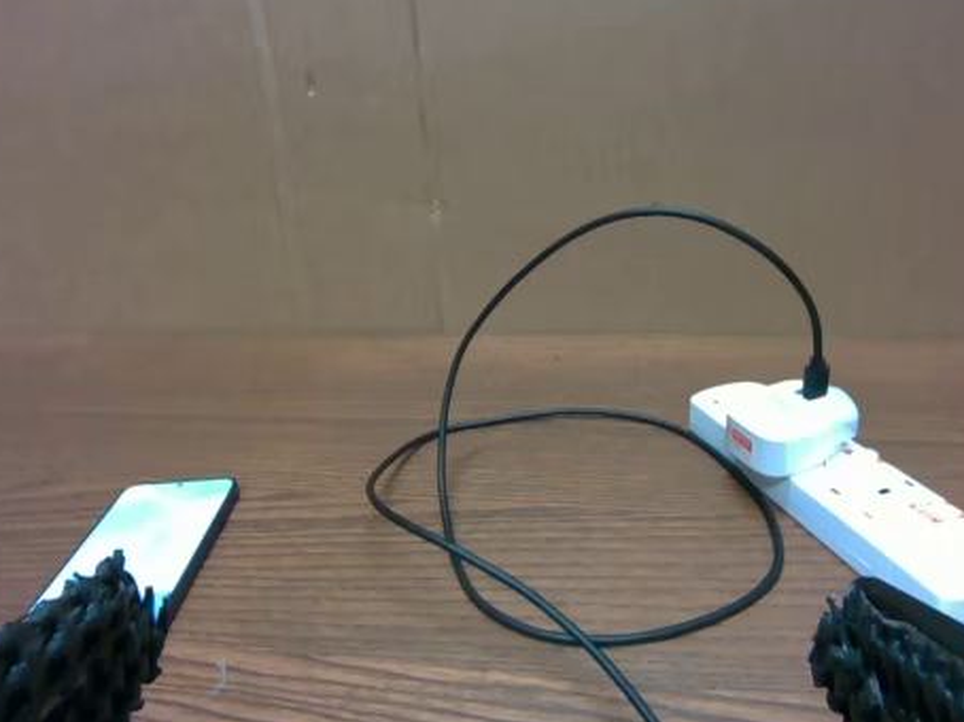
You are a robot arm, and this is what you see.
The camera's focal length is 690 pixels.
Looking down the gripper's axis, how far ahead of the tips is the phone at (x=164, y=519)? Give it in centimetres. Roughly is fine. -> 26
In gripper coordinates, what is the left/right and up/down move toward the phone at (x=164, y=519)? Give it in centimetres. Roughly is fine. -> left by 20 / down by 19
